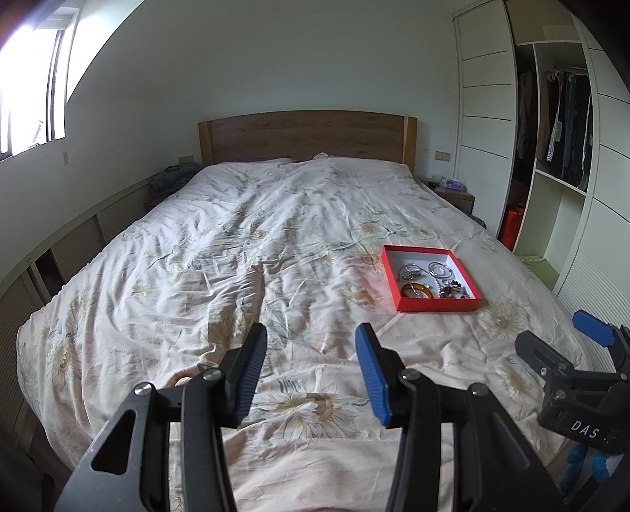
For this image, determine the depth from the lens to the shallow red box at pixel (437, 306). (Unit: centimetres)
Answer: 44.9 centimetres.
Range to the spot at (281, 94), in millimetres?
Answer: 1622 millimetres.
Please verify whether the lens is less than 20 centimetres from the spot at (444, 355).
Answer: No.
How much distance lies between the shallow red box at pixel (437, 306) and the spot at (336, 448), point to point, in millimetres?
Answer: 345 millimetres.
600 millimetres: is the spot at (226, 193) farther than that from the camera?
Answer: Yes.
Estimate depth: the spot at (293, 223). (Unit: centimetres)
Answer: 80.4 centimetres.
